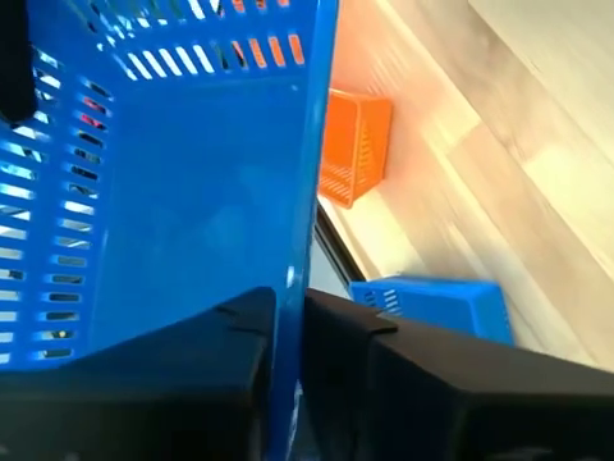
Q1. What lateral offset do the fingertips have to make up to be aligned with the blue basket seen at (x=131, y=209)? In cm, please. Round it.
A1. For the blue basket seen at (x=131, y=209): 7 cm to the left.

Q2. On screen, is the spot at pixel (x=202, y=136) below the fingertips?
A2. No.

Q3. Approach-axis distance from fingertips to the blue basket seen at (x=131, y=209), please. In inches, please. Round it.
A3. Roughly 4 in.

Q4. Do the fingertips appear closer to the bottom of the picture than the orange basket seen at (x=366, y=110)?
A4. Yes.

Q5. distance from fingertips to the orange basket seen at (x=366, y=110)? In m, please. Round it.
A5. Estimated at 0.33 m.

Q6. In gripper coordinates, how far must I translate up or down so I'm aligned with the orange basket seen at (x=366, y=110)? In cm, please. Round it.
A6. The up/down move of the end effector in its own frame that lines it up with the orange basket seen at (x=366, y=110) is 3 cm up.

